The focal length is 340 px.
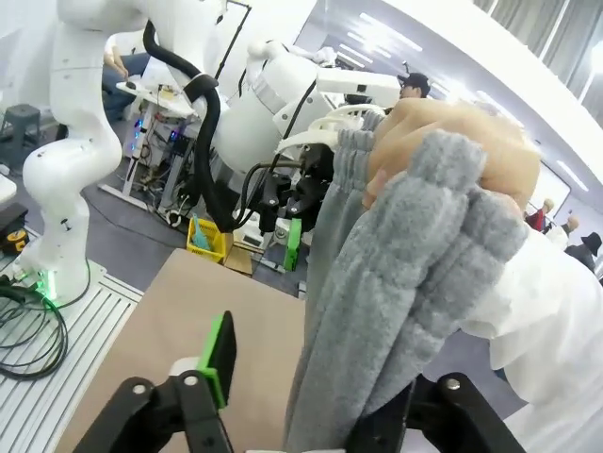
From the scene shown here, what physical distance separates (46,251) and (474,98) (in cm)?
619.6

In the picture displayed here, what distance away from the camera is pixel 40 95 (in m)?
2.135

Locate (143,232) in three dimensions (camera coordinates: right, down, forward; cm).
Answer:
(-107.6, -1.7, 215.4)

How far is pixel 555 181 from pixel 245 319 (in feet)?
18.040

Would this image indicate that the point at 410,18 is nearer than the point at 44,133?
No

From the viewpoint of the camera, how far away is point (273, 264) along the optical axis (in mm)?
2641

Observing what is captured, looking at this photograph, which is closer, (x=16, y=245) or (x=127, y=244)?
(x=16, y=245)

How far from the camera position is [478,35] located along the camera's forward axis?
309.0 centimetres

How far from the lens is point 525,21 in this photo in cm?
283.6

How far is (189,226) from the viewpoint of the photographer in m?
2.433

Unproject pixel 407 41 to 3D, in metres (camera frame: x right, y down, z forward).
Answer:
(1.568, -2.872, 4.365)

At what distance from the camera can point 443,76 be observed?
519.5 centimetres

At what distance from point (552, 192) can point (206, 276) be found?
548.9cm

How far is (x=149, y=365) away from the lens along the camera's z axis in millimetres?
537

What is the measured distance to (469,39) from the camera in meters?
3.140

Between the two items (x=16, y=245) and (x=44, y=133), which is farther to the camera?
(x=44, y=133)

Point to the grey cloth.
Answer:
(376, 311)

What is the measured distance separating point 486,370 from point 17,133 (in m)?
4.213
